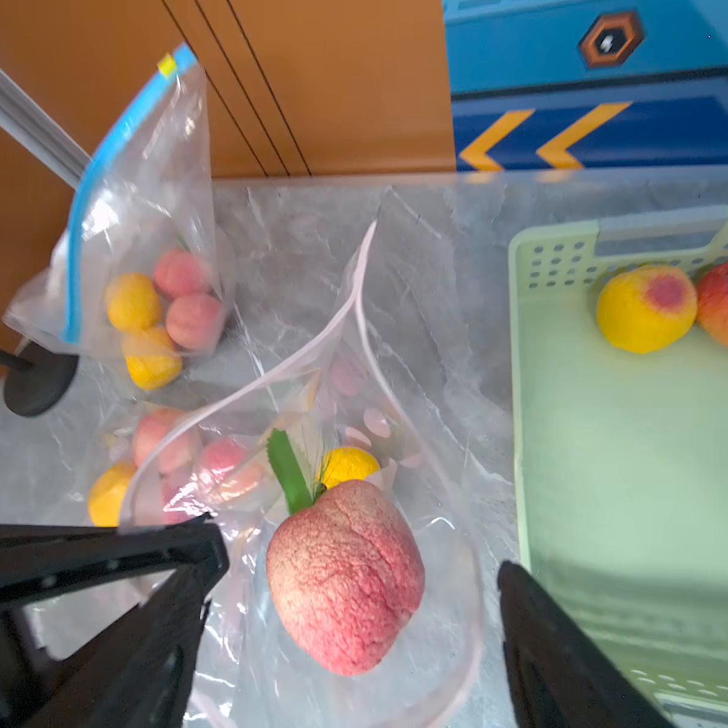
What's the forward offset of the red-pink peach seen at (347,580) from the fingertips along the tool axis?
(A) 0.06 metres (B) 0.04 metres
B
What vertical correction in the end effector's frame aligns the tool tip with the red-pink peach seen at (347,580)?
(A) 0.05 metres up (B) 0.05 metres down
B
